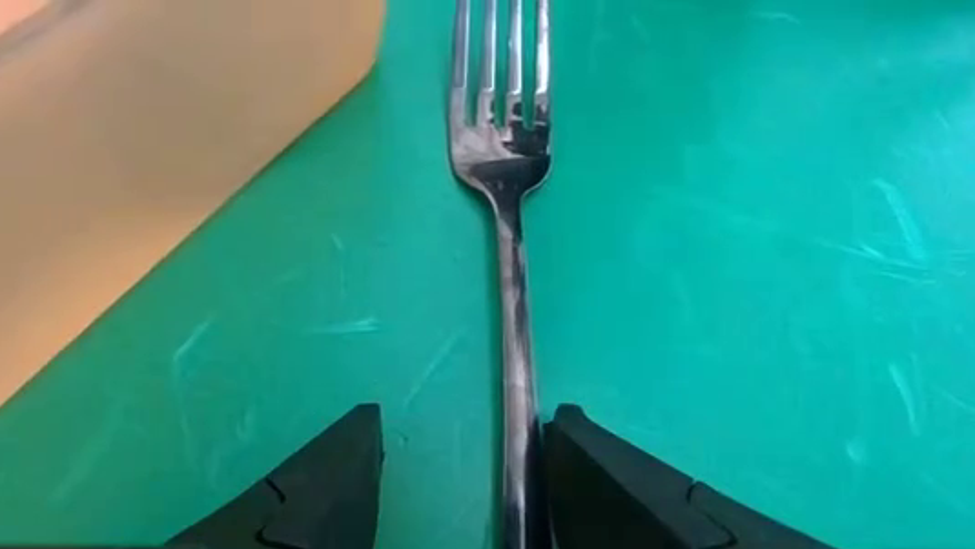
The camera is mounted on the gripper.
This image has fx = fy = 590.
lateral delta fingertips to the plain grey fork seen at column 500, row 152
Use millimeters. Right by 13 mm
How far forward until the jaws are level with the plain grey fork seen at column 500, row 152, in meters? 0.050 m
